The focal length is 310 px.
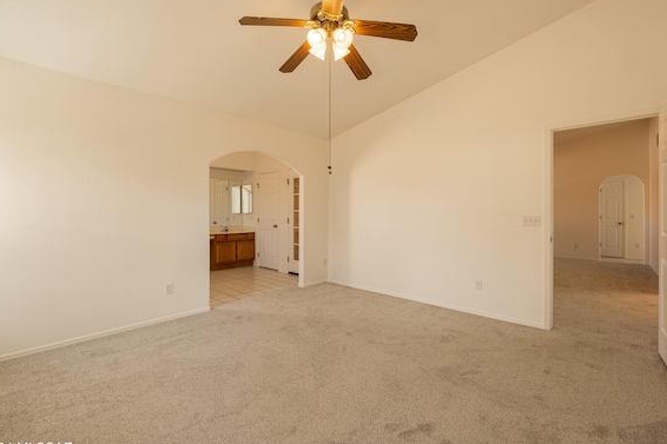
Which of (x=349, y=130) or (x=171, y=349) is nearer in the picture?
(x=171, y=349)

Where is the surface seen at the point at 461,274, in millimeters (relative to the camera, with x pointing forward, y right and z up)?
(3847, 1631, -671)

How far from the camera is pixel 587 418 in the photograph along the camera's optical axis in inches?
70.1

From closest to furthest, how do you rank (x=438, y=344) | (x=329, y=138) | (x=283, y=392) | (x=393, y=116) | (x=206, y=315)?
1. (x=283, y=392)
2. (x=438, y=344)
3. (x=206, y=315)
4. (x=393, y=116)
5. (x=329, y=138)

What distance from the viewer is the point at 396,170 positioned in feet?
14.9

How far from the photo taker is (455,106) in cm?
388

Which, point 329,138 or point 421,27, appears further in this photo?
point 329,138

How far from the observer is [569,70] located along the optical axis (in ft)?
9.92

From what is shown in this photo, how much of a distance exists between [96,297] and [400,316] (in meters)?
3.21

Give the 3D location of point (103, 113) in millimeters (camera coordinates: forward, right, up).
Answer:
(3147, -2271, 1076)

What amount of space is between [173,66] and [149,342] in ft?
8.73

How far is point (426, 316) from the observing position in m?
3.66

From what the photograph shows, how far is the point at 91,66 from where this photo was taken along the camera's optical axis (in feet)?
9.50

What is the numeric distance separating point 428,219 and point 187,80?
3300 mm

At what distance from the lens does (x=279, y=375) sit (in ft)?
7.81

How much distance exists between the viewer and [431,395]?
2.06 meters

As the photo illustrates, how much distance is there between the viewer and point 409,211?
14.4ft

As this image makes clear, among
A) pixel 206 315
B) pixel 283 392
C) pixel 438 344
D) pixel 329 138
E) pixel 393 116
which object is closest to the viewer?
pixel 283 392

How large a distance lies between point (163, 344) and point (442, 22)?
4.05 m

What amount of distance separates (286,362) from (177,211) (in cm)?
223

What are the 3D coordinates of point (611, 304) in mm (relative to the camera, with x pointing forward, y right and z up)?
(3938, 3691, -1093)

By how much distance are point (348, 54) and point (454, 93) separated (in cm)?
219

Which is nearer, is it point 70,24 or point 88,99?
point 70,24
